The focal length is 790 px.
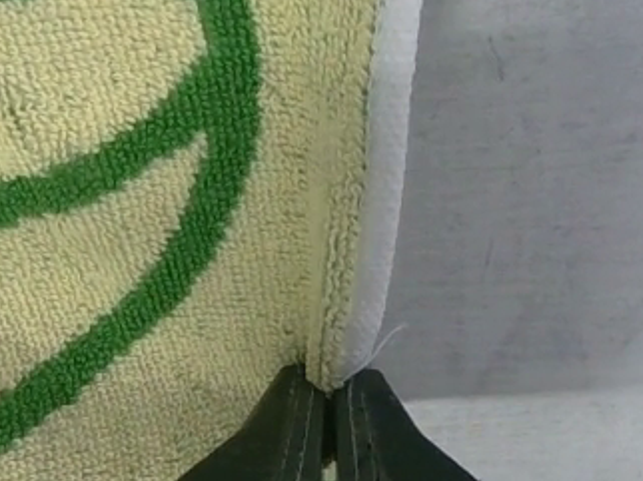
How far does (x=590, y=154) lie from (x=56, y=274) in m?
0.090

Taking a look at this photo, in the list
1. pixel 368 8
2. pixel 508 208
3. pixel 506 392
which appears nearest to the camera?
pixel 368 8

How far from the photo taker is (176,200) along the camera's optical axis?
0.127 metres

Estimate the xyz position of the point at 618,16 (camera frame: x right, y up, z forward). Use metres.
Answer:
(0.042, 0.032, 0.111)

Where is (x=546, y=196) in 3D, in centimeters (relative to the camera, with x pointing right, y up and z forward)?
(3.6, 0.7, 12.7)

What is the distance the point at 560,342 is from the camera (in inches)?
5.58

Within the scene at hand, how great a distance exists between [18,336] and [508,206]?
0.090m

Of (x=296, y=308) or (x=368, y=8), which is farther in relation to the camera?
(x=296, y=308)

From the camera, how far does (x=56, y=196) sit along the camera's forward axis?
12.7cm

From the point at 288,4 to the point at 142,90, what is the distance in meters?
0.025

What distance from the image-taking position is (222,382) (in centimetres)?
14.7

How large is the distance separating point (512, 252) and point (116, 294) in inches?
2.69

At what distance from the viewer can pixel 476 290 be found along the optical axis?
5.37 inches

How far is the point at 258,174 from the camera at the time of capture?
0.124 meters

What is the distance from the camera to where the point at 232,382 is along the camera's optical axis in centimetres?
14.7

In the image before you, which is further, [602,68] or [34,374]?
[34,374]

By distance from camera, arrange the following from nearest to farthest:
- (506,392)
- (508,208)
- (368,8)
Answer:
(368,8), (508,208), (506,392)

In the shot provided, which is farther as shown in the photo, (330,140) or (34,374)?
(34,374)

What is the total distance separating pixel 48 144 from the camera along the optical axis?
122 mm

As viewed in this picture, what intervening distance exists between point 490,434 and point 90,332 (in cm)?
7.9

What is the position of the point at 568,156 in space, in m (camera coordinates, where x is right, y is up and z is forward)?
(0.039, 0.013, 0.123)

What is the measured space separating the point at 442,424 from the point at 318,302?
41 millimetres

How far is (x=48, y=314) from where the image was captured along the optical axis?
5.52 inches
